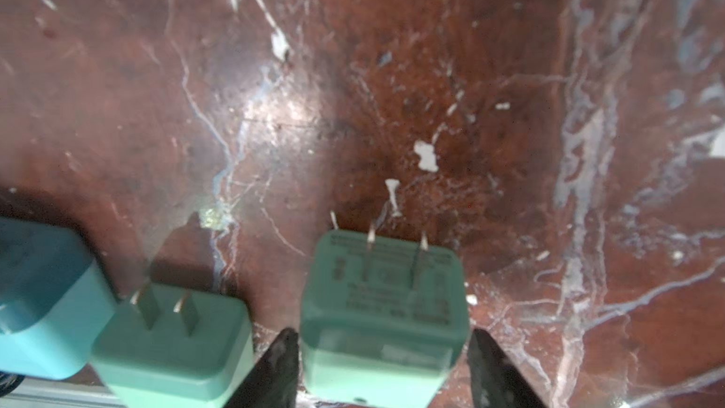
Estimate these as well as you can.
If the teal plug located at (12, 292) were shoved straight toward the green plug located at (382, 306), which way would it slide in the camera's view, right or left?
right
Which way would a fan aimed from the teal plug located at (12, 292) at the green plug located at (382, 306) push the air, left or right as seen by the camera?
right
